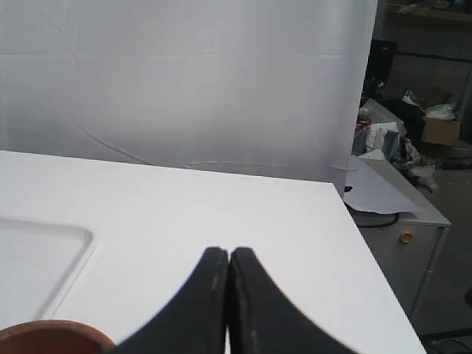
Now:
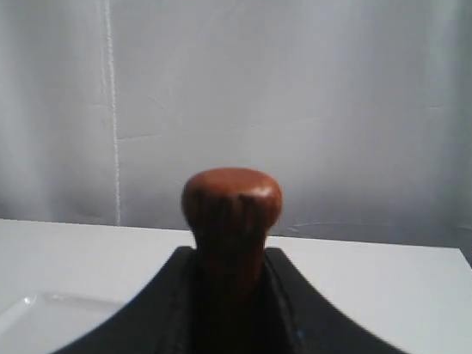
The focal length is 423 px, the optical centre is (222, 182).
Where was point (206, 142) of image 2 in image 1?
[103, 67]
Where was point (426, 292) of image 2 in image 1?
[302, 216]
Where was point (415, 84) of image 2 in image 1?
[309, 29]
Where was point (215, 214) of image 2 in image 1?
moved
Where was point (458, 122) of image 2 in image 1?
[342, 70]
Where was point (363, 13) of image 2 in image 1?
out of view
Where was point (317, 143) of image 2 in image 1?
[216, 80]
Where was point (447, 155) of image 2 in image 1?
[331, 101]
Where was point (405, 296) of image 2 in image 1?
[285, 219]
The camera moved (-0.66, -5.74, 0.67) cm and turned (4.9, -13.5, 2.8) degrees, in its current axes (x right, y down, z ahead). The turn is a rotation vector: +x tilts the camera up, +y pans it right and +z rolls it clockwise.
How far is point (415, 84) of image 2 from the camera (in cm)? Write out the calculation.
Match in image 1: (309, 29)
Lens distortion: small
With the camera's turn undone = (309, 29) rotated by (-4.9, 13.5, -2.8) degrees = (409, 52)
Shift in y = 52 − 84 = -32 px
Pixels from centre = 52 − 182 = -130 px
Depth = (focal length × move down − pixels from centre × move ahead) / shift = (423 × (-5.74) − (-130) × 0.67) / (-32) = (-2428.02 − (-87.1)) / (-32) = -2340.92 / (-32) = 73.2 cm
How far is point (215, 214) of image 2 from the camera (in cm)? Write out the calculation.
Match in image 1: it moved, so can't triangulate
Depth by eye ≈ 9.7 cm
